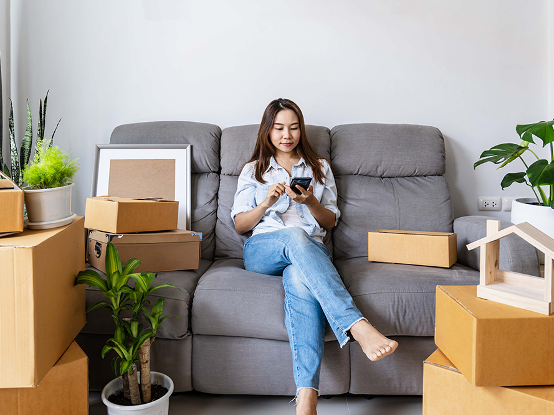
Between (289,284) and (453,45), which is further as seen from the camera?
(453,45)

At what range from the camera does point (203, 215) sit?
2024mm

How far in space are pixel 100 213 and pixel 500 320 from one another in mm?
1377

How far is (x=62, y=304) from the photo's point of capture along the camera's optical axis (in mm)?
1135

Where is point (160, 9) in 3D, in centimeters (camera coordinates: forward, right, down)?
(224, -64, -110)

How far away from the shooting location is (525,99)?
7.46 ft

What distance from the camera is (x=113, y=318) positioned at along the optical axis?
131 centimetres

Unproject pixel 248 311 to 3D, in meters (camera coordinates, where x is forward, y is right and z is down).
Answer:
(1.38, -0.10, 0.35)

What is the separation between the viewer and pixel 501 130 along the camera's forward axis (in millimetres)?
2296

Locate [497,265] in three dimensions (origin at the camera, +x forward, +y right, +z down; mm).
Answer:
(1112, 598, 159)

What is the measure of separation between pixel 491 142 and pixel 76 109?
7.72ft

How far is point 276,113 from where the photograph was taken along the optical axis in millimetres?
1904

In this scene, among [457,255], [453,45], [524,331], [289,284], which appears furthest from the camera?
[453,45]

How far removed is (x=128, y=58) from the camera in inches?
89.4

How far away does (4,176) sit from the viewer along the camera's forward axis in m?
1.06

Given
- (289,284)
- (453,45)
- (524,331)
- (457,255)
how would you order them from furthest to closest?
(453,45) > (457,255) > (289,284) > (524,331)

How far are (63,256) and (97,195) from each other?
969 millimetres

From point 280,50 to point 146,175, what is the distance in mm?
1003

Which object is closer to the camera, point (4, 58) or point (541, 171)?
point (541, 171)

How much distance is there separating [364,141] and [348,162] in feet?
0.45

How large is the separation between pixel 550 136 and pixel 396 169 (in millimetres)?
653

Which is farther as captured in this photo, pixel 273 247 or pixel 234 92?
pixel 234 92

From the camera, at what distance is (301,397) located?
49.0 inches
